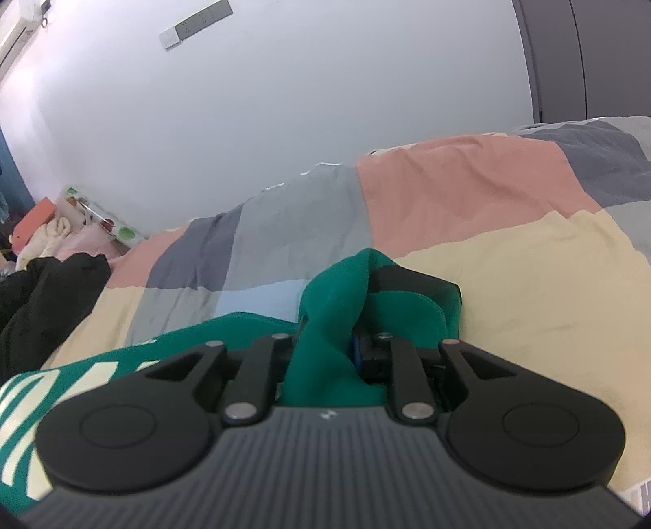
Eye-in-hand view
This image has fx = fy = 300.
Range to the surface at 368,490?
38 mm
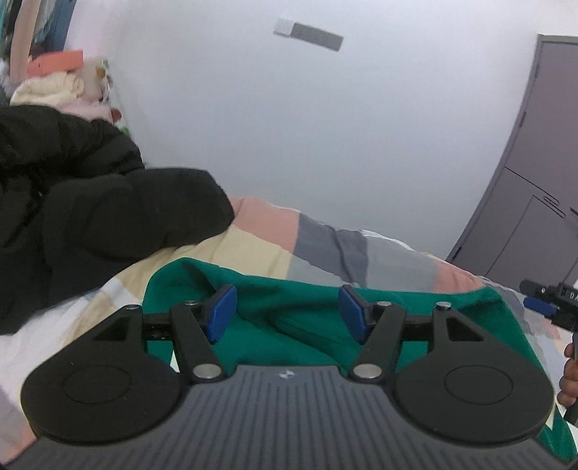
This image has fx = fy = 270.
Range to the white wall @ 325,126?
1331 mm
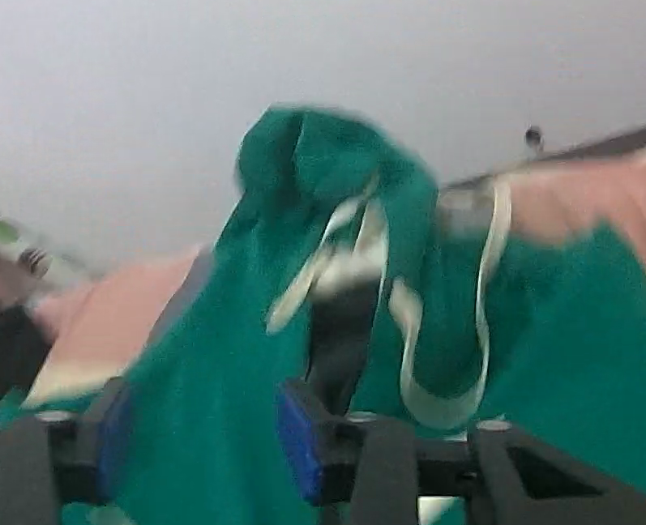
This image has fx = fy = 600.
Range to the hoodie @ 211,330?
438 mm
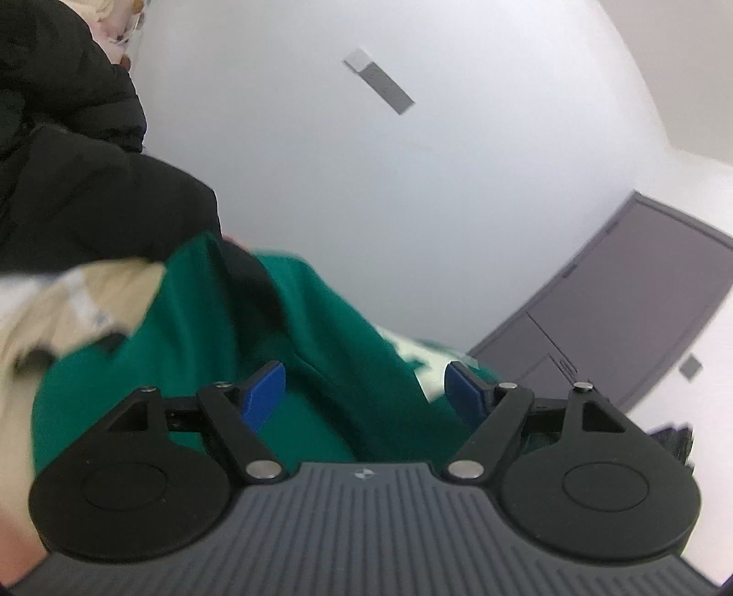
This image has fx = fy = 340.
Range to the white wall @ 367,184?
1434 mm
